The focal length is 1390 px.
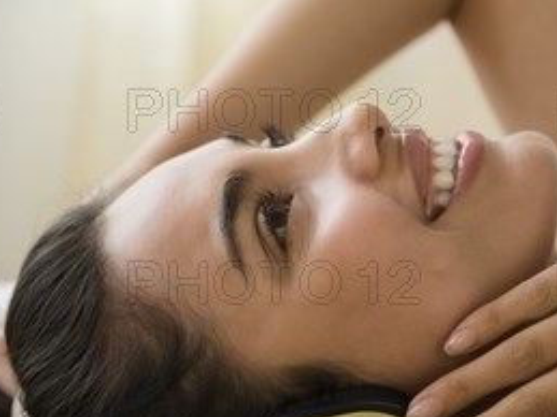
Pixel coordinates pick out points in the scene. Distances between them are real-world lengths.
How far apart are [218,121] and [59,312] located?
47 centimetres

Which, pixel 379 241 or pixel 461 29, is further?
pixel 461 29

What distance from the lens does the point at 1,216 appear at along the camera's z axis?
350 cm

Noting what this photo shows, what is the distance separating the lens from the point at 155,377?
1.12 m

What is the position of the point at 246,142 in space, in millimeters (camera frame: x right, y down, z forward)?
(-29, -59, 1245)

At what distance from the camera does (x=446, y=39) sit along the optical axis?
4.24 metres

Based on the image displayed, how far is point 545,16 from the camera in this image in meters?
1.68

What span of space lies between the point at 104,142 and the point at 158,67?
9.7 inches

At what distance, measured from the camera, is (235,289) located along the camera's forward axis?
112 cm

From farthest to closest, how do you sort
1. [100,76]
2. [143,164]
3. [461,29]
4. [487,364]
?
[100,76]
[461,29]
[143,164]
[487,364]

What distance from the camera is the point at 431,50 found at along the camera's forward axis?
423 cm

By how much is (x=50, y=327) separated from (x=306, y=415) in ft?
0.80

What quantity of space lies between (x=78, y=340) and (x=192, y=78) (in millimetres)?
2689

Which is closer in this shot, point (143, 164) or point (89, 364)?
point (89, 364)

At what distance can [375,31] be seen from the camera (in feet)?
5.53

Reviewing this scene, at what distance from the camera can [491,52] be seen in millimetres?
1740

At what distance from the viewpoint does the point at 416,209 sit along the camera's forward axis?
115cm

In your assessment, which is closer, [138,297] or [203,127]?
[138,297]

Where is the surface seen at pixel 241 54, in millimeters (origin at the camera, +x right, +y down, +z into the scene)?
(-43, -183, 1653)

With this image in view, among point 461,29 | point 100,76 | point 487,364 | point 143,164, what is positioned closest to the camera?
point 487,364

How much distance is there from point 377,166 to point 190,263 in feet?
0.57

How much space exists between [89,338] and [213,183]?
0.53ft

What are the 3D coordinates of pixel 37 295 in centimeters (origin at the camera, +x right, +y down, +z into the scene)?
(-20, 7, 119)
